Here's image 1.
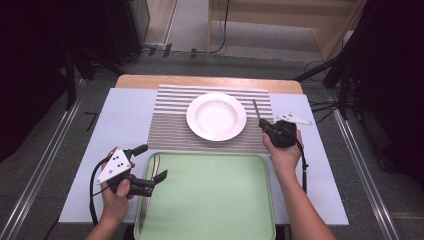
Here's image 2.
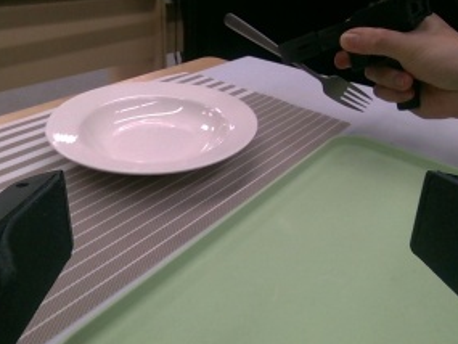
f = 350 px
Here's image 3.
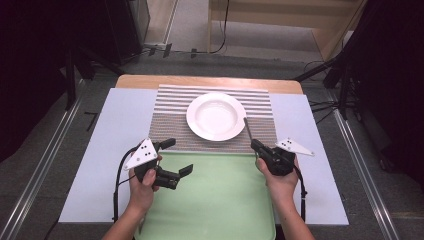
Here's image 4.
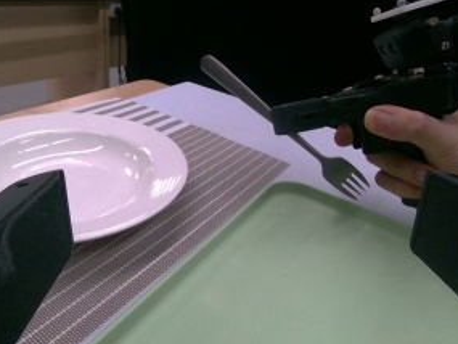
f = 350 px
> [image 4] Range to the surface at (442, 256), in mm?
About 90 mm.
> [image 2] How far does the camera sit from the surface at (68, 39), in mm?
About 1551 mm.
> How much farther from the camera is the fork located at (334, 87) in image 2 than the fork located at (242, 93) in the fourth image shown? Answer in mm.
108 mm.
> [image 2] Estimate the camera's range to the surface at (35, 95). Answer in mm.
About 1663 mm.
